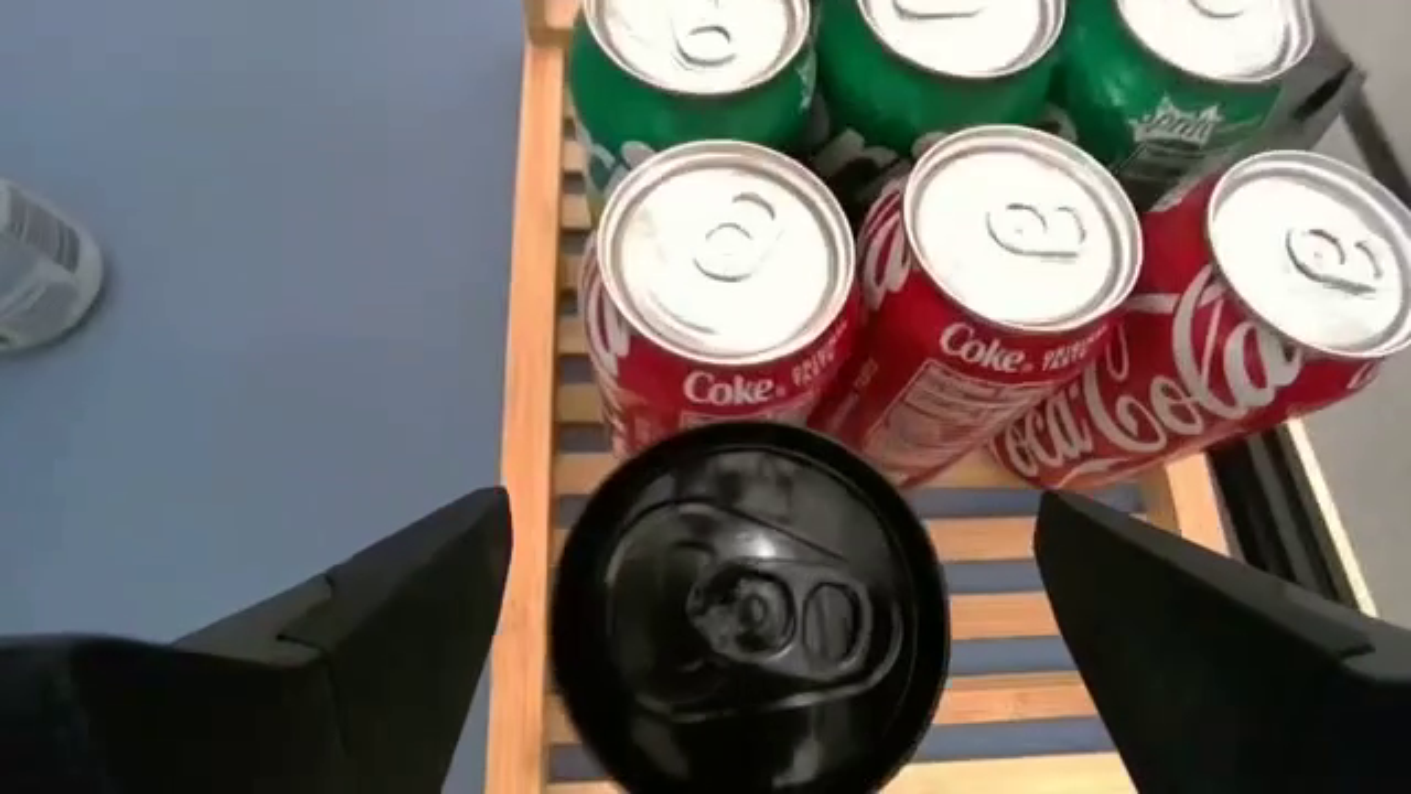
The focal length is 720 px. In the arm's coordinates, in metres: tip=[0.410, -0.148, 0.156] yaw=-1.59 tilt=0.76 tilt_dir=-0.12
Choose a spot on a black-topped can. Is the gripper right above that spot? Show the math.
Black-topped can: at (750, 607)
Spot straight below the gripper: (781, 522)
Gap right in the image ~ -0.006 m
Gap up in the image ~ -0.012 m
Image right, in the arm's axes = (cos(yaw), sin(yaw)) = (cos(-1.59), sin(-1.59)) = (-0.019, -1.000)
Image up, in the arm's axes = (-sin(yaw), cos(yaw)) = (1.000, -0.019)
Move = gap right * image right + gap up * image up = -0.006 * (-0.019, -1.000) + (-0.012) * (1.000, -0.019) = (-0.012, 0.006) m
Target = tip + move = (0.410, -0.148) + (-0.012, 0.006) = (0.398, -0.142) m
Length of the move = sqrt((-0.012)**2 + 0.006**2) = 0.013 m
Lined up (within 0.02 m)? 0.013 < 0.02, so yes
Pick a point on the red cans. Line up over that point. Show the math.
Red cans: at (869, 287)
Spot straight below the gripper: (781, 522)
Gap right in the image ~ 0.030 m
Gap up in the image ~ 0.065 m
Image right, in the arm's axes = (cos(yaw), sin(yaw)) = (cos(-1.59), sin(-1.59)) = (-0.019, -1.000)
Image up, in the arm's axes = (-sin(yaw), cos(yaw)) = (1.000, -0.019)
Move = gap right * image right + gap up * image up = 0.030 * (-0.019, -1.000) + 0.065 * (1.000, -0.019) = (0.064, -0.031) m
Target = tip + move = (0.410, -0.148) + (0.064, -0.031) = (0.474, -0.179) m
Length of the move = sqrt(0.064**2 + (-0.031)**2) = 0.071 m
Lined up before the move (within 0.02 m)? 0.071 >= 0.02, so no
